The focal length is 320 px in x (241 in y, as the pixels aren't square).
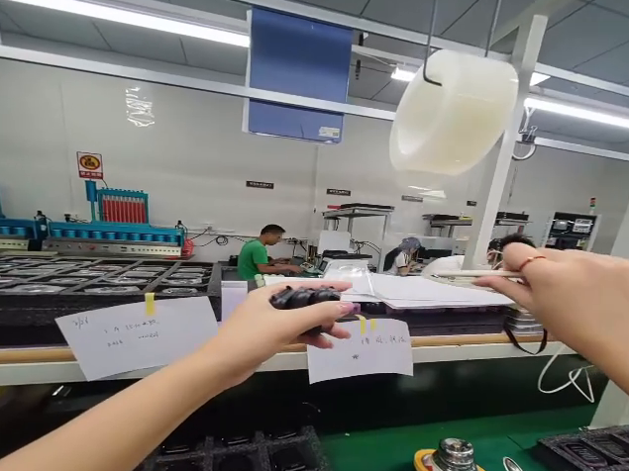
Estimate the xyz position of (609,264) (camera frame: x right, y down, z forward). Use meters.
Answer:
(0.202, 0.026, 0.211)

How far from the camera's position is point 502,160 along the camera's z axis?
0.867m

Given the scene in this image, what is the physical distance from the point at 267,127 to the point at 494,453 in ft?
3.064

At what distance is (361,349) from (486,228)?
2.235 feet

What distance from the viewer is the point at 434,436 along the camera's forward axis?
46.9 cm

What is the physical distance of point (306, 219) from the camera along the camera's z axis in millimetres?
3496

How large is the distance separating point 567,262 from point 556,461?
495 mm

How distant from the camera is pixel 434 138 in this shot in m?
0.282

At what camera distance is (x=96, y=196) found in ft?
9.823

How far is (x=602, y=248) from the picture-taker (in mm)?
4177

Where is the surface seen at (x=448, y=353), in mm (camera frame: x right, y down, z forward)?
(198, 229, 428)

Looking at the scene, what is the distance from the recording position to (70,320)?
292 millimetres

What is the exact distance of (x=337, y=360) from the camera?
1.184ft

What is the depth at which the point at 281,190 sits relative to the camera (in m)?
3.470

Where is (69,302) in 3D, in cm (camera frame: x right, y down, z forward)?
(-23.5, 8.6, 30.2)

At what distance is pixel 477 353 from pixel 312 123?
71.4 centimetres
